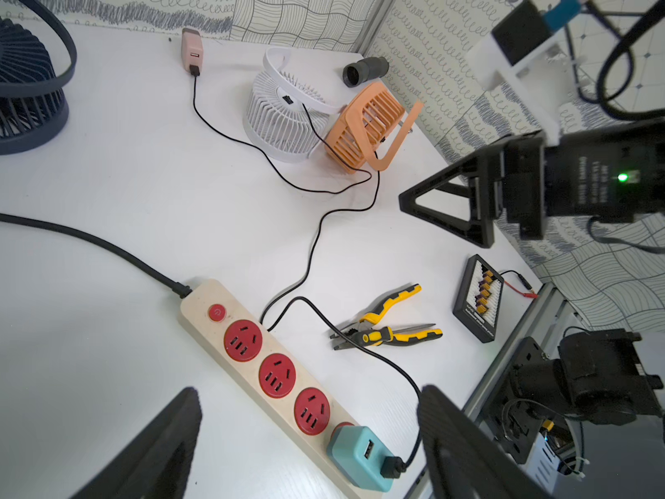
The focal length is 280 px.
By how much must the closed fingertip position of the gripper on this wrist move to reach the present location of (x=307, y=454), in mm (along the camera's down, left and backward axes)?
(132, 17, -171)

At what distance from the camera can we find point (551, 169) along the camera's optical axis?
222 millimetres

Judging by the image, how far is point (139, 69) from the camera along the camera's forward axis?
1.282 ft

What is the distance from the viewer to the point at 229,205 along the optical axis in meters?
0.358

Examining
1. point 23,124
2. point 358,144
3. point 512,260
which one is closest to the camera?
point 23,124

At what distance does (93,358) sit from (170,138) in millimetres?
268

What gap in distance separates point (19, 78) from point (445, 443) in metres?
0.408

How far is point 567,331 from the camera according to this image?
0.595 meters

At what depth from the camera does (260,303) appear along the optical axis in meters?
0.319

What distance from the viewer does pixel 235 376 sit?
0.857 feet

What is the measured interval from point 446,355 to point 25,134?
1.831 feet

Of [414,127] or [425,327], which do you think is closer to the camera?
[425,327]

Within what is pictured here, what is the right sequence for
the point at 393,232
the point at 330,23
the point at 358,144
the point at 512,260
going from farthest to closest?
1. the point at 330,23
2. the point at 512,260
3. the point at 393,232
4. the point at 358,144

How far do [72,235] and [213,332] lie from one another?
16.8 cm

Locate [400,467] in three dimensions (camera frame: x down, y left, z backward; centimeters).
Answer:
(14.8, -4.8, -21.1)

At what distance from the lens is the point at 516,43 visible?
22.3cm

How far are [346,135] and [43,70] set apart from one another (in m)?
0.357

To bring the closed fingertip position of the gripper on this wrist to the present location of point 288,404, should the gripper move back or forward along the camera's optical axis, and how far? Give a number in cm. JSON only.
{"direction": "forward", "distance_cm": 16.4}

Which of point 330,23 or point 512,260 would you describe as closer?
point 512,260

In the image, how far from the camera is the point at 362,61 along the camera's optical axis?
663mm

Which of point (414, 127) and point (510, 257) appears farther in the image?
point (414, 127)

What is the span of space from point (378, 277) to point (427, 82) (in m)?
0.545

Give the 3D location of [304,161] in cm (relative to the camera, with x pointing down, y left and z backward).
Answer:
(-14.0, 4.9, -46.9)

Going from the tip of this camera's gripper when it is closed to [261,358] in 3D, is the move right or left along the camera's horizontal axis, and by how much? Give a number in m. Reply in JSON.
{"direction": "left", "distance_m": 0.062}

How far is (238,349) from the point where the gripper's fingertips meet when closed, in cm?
18.6

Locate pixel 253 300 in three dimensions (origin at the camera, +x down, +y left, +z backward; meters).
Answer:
(0.054, 0.092, -0.317)

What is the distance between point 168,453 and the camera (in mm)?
73
